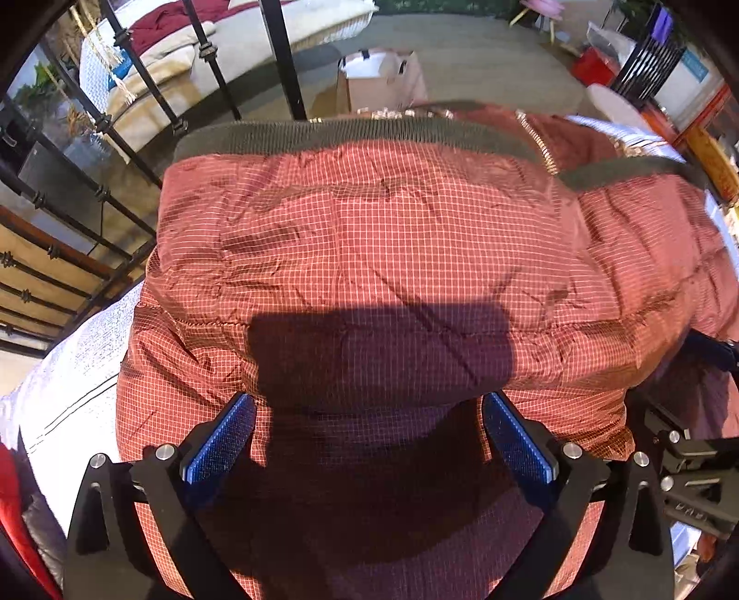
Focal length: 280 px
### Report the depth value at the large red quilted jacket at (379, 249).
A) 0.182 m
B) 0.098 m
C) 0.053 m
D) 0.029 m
B

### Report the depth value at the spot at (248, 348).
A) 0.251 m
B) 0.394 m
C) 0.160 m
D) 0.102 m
D

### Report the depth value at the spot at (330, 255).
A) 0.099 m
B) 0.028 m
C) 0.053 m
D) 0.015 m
A

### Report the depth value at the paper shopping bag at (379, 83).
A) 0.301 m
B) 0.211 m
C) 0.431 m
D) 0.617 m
D

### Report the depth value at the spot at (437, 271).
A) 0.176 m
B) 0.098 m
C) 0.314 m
B

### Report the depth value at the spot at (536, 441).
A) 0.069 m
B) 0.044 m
A

